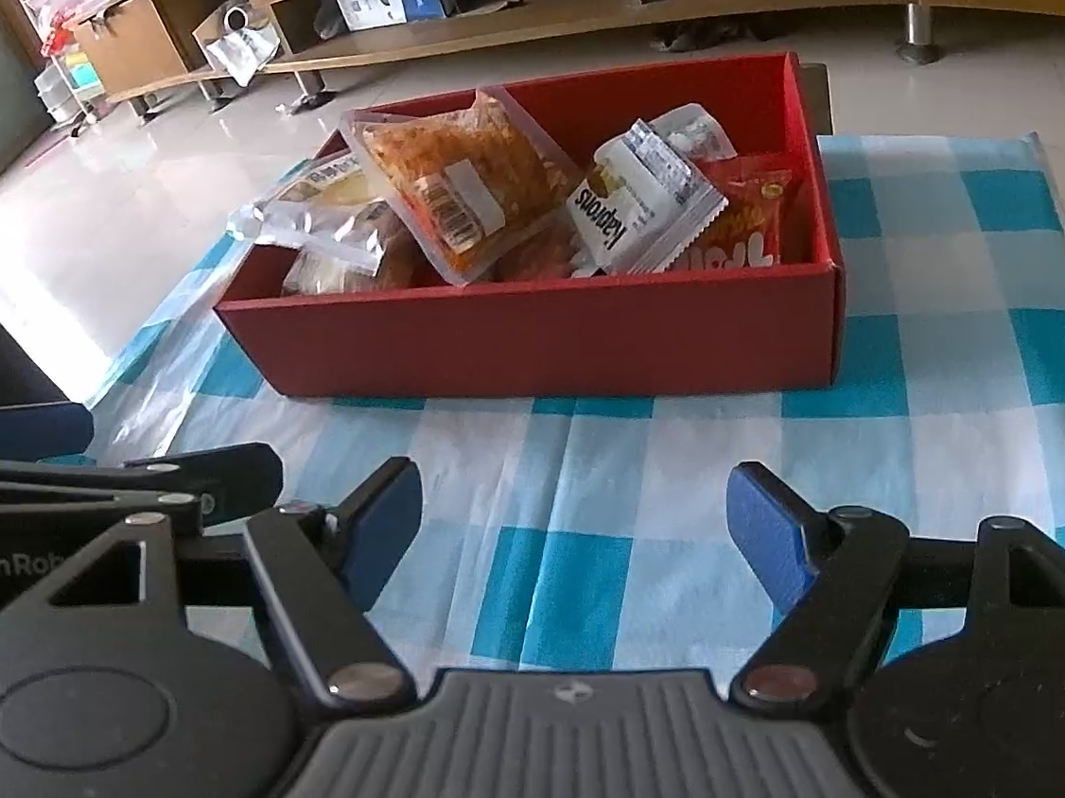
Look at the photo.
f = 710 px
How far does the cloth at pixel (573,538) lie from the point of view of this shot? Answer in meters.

The cloth at pixel (573,538) sits about 0.27 m away.

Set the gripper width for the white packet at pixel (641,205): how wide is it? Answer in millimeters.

Probably around 56 mm.

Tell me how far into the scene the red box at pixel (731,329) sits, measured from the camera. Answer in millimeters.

Maybe 264 mm.

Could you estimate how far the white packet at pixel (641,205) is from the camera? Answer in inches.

The depth is 11 in.

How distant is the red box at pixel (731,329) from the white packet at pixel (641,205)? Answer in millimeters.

I'd say 64 mm.

